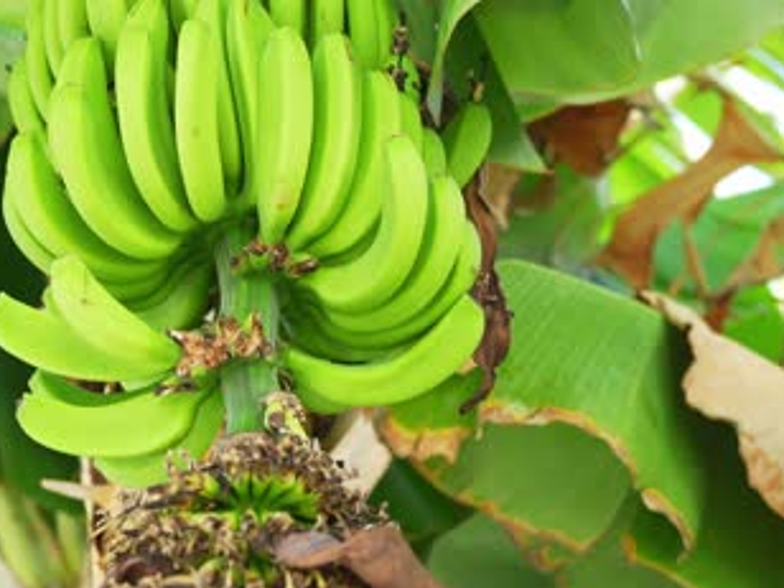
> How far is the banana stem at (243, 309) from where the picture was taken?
~1.72 meters
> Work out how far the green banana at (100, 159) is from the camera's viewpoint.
~1.74 meters
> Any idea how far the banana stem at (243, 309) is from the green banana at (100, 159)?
~0.15 meters
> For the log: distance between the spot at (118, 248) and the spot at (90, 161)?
~0.07 meters
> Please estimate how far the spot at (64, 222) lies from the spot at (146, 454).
~0.18 meters
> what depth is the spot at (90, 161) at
~1.72 meters
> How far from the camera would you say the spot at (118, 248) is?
~1.74 meters
